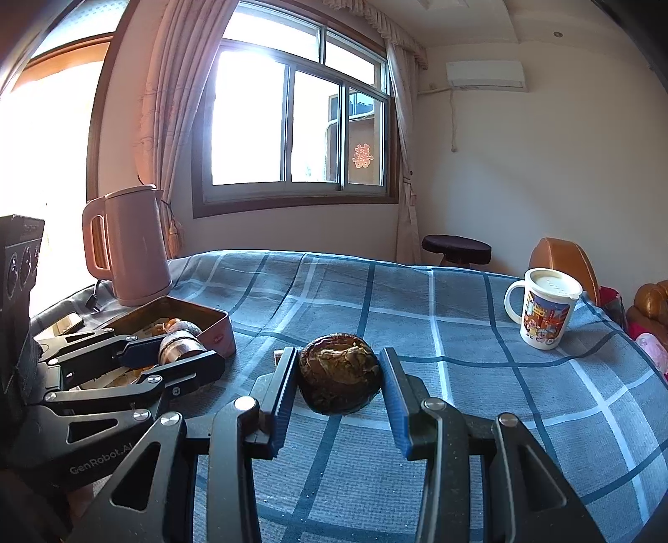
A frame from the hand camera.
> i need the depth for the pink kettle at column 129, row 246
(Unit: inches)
14.5 in.
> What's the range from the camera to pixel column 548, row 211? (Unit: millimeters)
1589 mm.
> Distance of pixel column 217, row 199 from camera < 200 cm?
Yes.
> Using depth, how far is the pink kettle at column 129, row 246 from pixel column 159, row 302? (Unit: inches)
6.8 in.
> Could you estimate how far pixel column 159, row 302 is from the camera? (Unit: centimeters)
31.9 cm.
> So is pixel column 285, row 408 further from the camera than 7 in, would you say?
No.
